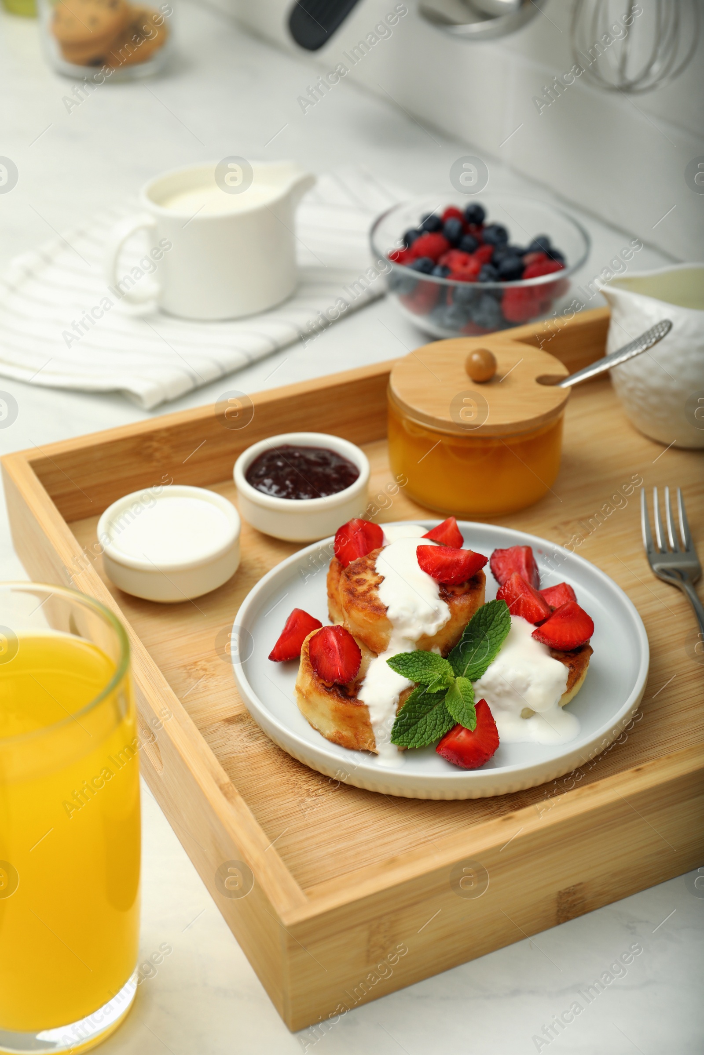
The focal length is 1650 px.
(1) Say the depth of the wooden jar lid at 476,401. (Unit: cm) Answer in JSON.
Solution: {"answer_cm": 89.1}
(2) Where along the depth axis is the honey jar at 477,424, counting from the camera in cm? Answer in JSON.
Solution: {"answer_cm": 87.6}
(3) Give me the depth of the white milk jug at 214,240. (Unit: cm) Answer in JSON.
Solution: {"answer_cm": 108.9}
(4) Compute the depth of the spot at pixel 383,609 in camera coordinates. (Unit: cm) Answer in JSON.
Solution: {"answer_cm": 77.6}
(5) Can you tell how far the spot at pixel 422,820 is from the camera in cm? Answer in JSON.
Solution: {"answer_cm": 74.7}
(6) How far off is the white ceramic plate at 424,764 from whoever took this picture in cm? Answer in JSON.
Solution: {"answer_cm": 75.7}
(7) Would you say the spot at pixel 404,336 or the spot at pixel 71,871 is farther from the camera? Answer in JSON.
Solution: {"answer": "spot at pixel 404,336"}
